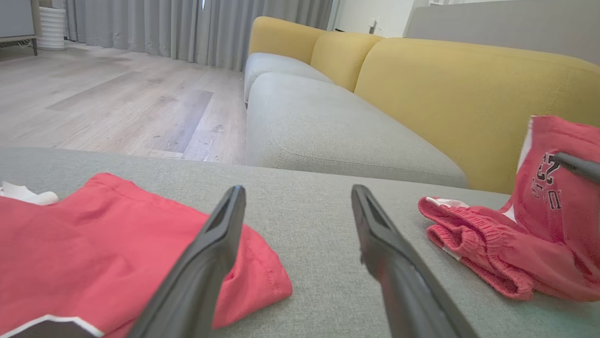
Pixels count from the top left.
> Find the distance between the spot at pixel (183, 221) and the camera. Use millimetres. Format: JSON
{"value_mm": 237}
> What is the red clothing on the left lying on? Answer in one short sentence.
The red clothing on the left is lying on a grey fabric surface.
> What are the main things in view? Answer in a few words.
Red clothes, sofa, curtains, wooden floor, gripper fingers
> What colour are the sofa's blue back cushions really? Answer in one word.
Yellow
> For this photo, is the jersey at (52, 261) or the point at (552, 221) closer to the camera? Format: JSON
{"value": "jersey"}
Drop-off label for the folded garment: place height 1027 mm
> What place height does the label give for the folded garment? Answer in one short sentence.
The label gives a place height of 1027 mm.
